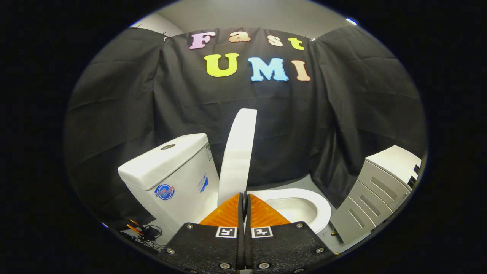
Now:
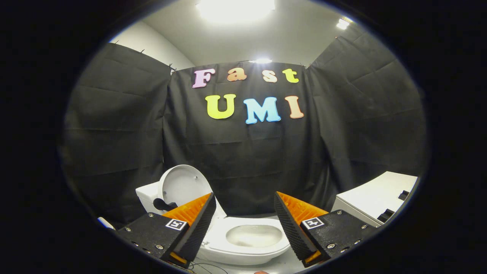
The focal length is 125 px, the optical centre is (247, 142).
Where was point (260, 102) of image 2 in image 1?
[266, 62]
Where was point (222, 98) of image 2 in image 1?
[223, 57]
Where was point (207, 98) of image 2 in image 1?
[206, 57]
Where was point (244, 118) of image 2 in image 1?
[249, 76]
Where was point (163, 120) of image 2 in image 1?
[154, 82]
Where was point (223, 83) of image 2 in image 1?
[225, 43]
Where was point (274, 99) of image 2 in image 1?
[281, 60]
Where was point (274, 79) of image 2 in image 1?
[280, 44]
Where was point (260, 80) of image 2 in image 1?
[265, 43]
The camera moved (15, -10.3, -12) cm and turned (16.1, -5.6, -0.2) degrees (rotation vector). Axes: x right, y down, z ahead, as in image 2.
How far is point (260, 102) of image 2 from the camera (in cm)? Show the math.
Match in image 1: (266, 62)
Lens distortion: too large to triangulate
Estimated depth ≈ 131.5 cm
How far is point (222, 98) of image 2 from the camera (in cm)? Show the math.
Match in image 1: (223, 57)
Lens distortion: too large to triangulate
Estimated depth ≈ 130.6 cm
